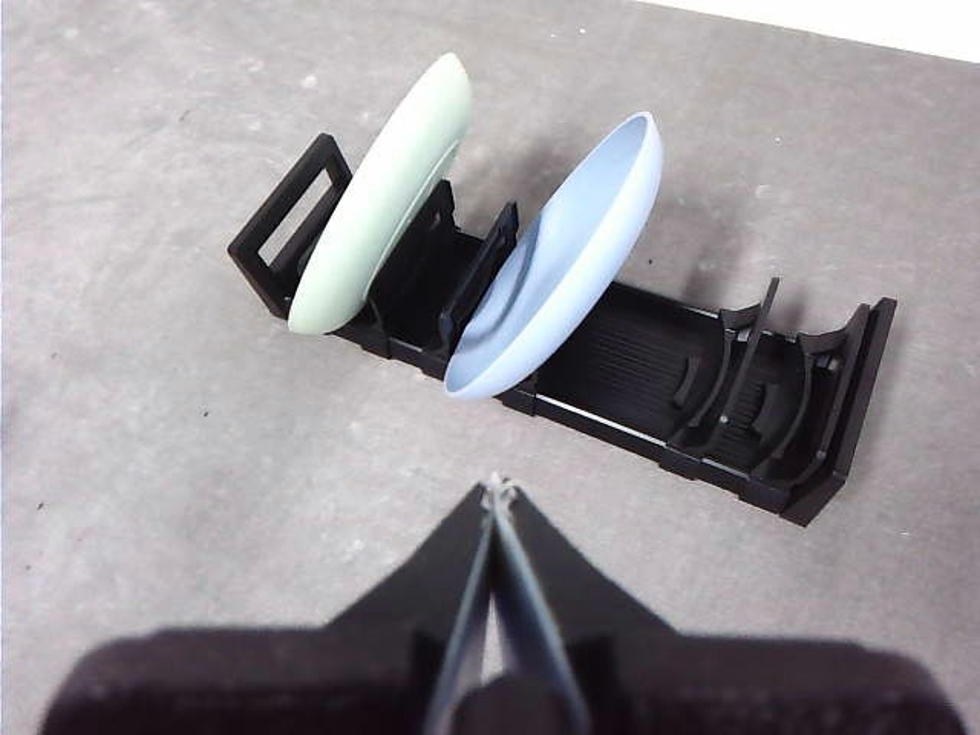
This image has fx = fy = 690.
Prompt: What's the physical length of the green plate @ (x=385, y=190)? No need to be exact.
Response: 171 mm

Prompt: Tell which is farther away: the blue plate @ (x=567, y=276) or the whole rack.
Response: the whole rack

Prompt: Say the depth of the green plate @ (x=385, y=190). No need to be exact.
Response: 334 mm

